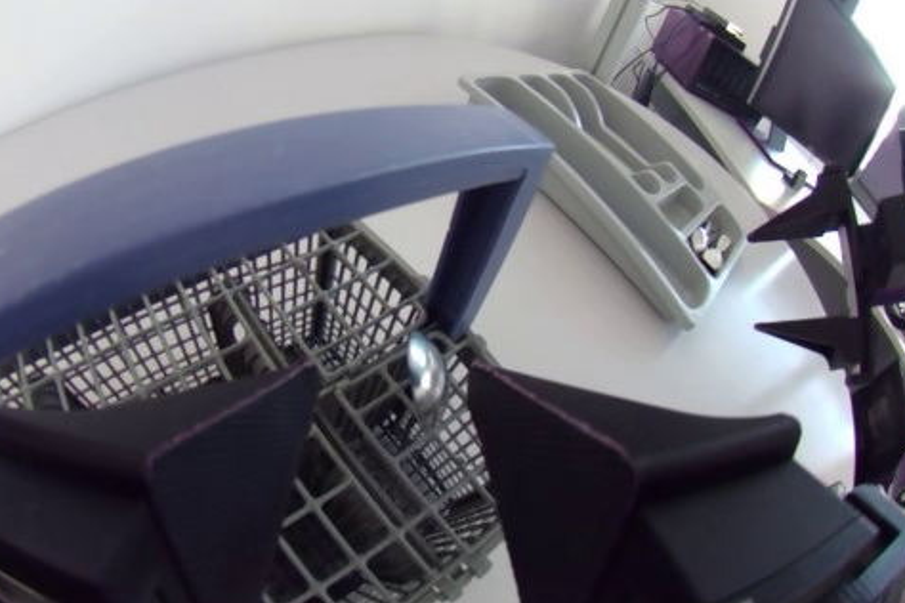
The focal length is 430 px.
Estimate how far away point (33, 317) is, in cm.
3.4
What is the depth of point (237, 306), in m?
0.151
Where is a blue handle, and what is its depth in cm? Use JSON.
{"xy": [233, 191], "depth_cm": 4.9}
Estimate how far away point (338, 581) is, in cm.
9.9
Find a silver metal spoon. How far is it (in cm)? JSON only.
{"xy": [424, 363], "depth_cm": 12.8}
